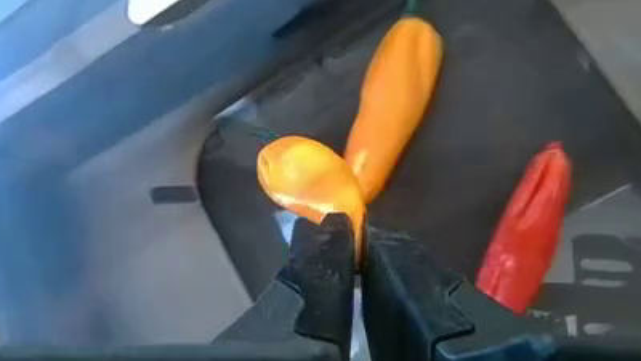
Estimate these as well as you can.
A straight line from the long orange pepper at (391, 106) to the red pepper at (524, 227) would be 4.7 centimetres long.
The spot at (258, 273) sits 16.2 centimetres from the camera.
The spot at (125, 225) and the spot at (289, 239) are 5.6 centimetres apart.
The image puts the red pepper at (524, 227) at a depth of 13.2 centimetres.
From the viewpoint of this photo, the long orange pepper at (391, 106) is 14.4 centimetres away.
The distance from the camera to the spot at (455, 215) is 14.9 centimetres.
